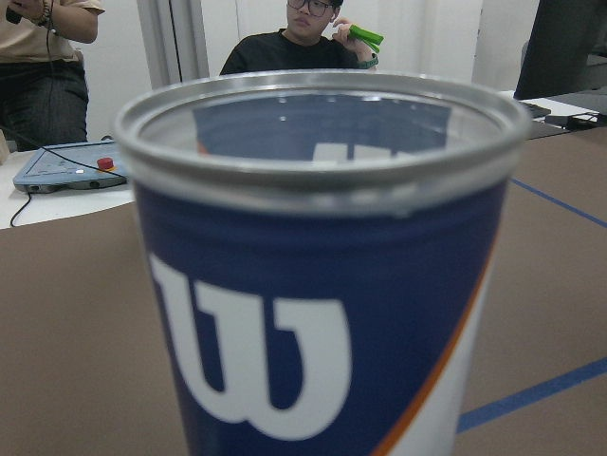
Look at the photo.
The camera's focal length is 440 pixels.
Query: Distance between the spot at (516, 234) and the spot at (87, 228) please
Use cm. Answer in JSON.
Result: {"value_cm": 46.6}
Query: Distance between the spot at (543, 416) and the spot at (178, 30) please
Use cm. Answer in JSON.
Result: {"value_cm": 45.1}
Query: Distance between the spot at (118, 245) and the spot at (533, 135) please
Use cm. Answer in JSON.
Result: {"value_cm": 76.1}
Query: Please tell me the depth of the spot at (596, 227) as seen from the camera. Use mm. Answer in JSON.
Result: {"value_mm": 468}
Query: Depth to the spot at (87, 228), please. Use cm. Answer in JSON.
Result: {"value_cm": 49.3}
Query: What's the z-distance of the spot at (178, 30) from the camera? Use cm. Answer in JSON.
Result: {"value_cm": 44.3}
